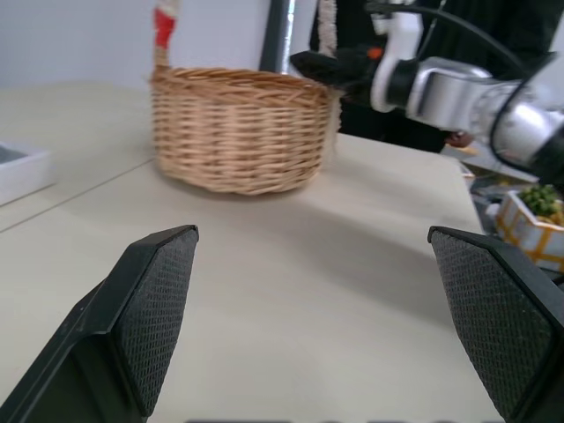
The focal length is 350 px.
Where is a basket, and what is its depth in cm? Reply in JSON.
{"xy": [237, 131], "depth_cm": 31.6}
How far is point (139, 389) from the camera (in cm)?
6.5
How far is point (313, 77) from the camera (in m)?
0.355
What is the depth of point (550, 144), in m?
0.264
